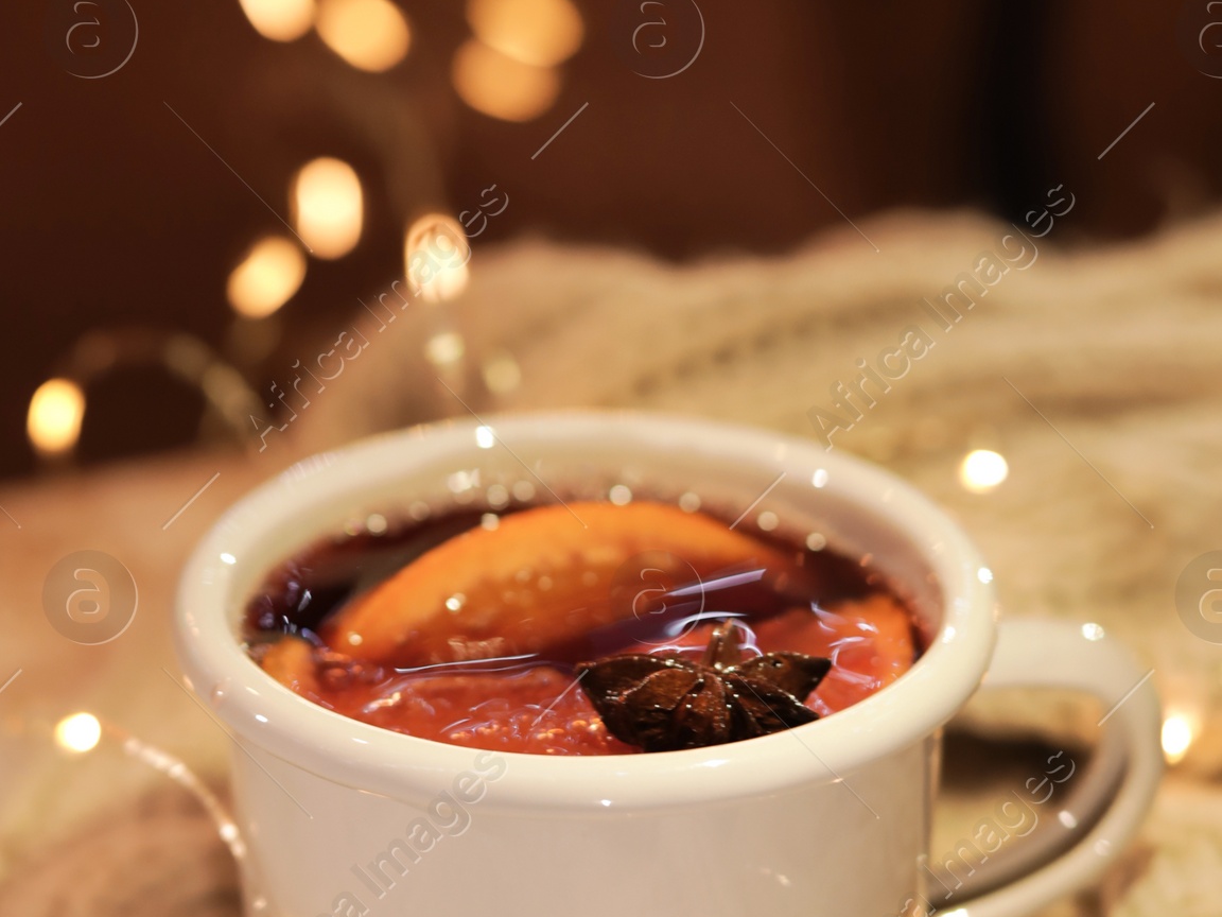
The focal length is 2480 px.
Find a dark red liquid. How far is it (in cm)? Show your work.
Position in the image: (556, 618)
Edge pixels: (246, 628), (902, 603)
Apparent size = sqrt((902 - 246)^2 + (628 - 603)^2) = 656 px
Real size: about 7.2 cm
Distance from the camera = focal length * real size / apparent size = 2480 * 7.2 / 656 = 27.2 cm
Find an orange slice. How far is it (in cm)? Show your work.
Position in the image: (538, 583)
Edge pixels: (268, 659), (778, 552)
Apparent size = sqrt((778 - 268)^2 + (659 - 552)^2) = 521 px
Real size: about 5.7 cm
Distance from the camera = focal length * real size / apparent size = 2480 * 5.7 / 521 = 27.1 cm
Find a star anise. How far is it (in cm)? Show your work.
Position in the image: (701, 694)
Edge pixels: (592, 699), (818, 685)
Apparent size = sqrt((818 - 592)^2 + (699 - 685)^2) = 226 px
Real size: about 2.2 cm
Distance from the camera = focal length * real size / apparent size = 2480 * 2.2 / 226 = 24.1 cm
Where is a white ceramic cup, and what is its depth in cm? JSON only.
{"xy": [620, 885], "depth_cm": 23.3}
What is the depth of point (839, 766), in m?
0.233
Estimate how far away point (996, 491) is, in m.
0.323
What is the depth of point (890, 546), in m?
0.278
